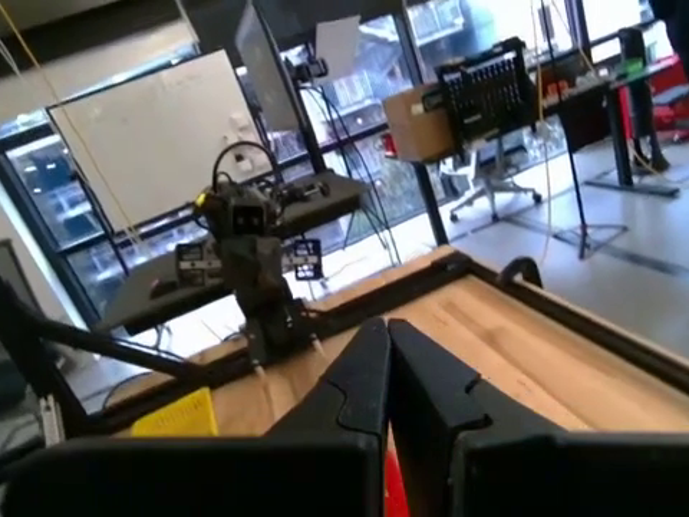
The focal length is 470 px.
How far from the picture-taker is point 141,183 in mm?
3131

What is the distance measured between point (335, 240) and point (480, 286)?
2946 mm

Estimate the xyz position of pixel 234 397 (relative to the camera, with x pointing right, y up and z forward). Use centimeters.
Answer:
(-17.7, -22.4, 75.0)

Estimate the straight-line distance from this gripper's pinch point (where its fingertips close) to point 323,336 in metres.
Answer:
0.728

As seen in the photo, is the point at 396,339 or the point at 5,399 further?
the point at 5,399

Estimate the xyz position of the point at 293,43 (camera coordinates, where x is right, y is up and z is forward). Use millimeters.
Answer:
(-384, 1623, 3498)

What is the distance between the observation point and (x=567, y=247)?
270.2 cm

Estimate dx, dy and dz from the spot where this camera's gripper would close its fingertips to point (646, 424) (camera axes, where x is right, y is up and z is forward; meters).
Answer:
(0.279, -0.141, 0.330)

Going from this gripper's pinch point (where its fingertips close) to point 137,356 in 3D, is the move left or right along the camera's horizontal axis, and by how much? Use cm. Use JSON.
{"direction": "left", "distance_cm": 35.0}

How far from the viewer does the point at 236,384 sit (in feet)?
2.585

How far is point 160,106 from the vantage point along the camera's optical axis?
122.47 inches

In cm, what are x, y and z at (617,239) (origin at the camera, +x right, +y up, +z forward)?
(154.0, 10.9, 258.7)

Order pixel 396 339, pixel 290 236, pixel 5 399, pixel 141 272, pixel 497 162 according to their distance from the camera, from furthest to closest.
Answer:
pixel 497 162
pixel 5 399
pixel 141 272
pixel 290 236
pixel 396 339

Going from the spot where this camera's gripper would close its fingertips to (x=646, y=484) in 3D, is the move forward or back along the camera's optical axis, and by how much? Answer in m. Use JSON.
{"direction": "back", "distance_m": 0.074}

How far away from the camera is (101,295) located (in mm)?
3577

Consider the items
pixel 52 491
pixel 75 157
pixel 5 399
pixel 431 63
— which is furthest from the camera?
pixel 431 63

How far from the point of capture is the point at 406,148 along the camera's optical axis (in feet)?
8.494

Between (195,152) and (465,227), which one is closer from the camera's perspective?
(195,152)

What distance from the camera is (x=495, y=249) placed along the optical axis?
118.80 inches

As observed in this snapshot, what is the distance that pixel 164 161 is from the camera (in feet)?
10.350

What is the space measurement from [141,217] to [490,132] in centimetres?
230.8

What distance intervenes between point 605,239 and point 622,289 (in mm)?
608

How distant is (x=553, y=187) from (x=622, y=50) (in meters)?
1.011

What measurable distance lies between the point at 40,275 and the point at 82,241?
36.3 centimetres

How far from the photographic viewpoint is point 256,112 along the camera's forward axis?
10.927 ft

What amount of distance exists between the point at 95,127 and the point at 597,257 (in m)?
3.165

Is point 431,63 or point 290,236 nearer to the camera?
point 290,236
